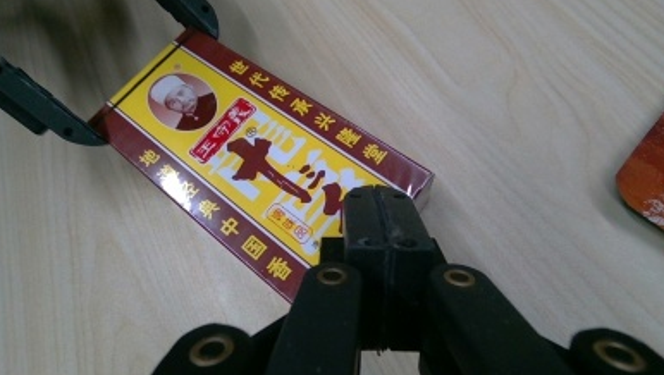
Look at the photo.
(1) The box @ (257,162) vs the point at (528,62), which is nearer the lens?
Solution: box @ (257,162)
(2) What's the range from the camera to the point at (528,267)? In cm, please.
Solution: 12.3
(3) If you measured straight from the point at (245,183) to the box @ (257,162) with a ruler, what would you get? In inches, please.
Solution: 0.3
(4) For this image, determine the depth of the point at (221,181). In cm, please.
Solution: 12.6
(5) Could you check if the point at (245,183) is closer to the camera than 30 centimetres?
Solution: Yes
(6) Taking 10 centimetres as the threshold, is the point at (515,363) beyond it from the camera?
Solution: No
